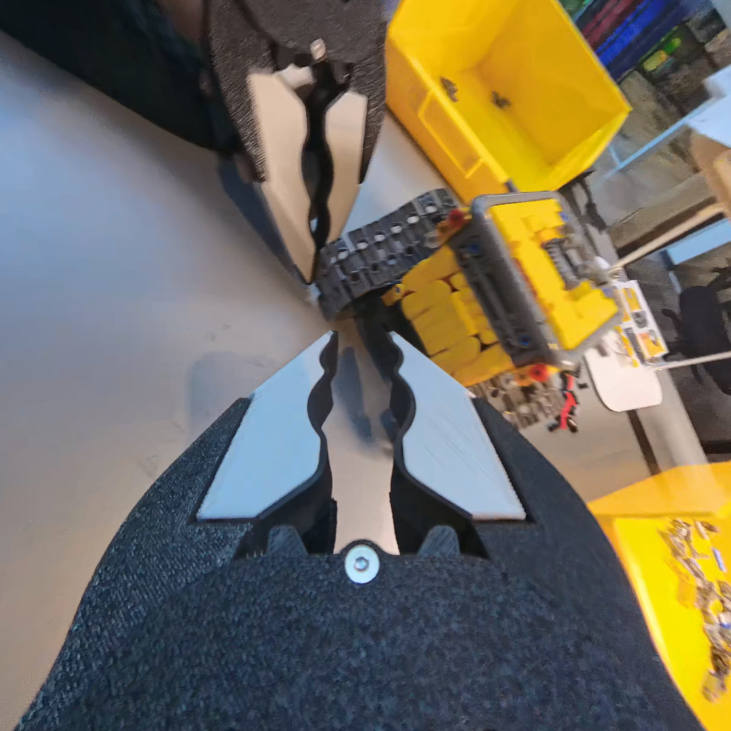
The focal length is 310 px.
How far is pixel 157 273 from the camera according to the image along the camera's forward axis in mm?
174

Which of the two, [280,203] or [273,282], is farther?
[273,282]

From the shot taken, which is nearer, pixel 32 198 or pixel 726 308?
pixel 32 198

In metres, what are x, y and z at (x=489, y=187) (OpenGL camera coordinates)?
(0.123, 0.177, -0.305)

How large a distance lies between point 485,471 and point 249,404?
0.220 feet

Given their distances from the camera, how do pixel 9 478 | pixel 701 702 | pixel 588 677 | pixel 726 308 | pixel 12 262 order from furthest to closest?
pixel 726 308
pixel 701 702
pixel 12 262
pixel 9 478
pixel 588 677

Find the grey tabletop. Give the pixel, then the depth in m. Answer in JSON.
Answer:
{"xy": [118, 316], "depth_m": 0.160}

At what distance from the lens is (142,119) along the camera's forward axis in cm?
19.7

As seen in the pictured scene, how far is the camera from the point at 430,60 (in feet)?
1.174

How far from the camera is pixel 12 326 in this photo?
0.139 metres

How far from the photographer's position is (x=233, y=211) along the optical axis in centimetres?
20.8

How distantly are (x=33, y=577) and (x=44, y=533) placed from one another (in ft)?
0.051

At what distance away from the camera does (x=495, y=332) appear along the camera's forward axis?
142 mm

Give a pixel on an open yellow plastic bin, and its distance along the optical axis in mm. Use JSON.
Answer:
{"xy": [526, 99], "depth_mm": 452}

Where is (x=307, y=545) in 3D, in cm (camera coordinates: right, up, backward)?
(-3.2, -9.9, -16.9)

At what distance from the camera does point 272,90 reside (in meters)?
0.139

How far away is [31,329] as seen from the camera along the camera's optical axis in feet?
0.465

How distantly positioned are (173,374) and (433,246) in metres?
0.163

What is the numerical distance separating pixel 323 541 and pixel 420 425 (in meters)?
0.127
